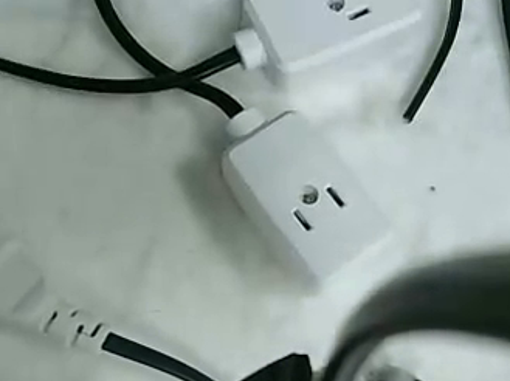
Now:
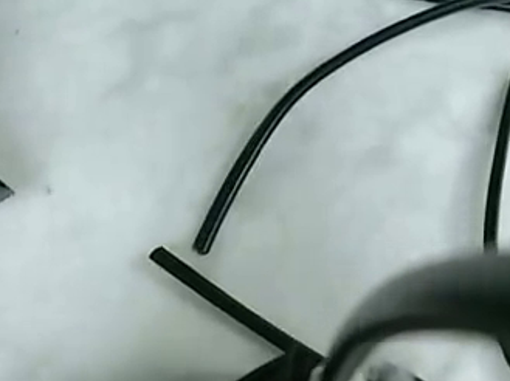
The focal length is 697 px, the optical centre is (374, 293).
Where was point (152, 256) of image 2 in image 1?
out of view
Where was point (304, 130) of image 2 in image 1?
out of view
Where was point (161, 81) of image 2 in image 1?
out of view
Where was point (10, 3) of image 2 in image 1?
out of view
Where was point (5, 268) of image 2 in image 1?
out of view
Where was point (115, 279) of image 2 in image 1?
out of view
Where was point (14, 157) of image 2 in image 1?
out of view
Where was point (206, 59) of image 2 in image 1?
out of view
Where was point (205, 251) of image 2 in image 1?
out of view
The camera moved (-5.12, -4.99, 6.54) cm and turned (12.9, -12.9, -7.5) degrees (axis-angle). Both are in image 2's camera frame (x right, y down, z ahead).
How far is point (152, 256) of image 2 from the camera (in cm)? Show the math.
Match in image 1: out of view, so can't triangulate
Depth ≈ 16.3 cm
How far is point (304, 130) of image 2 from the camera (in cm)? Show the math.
Match in image 1: out of view, so can't triangulate
Depth ≈ 18.5 cm
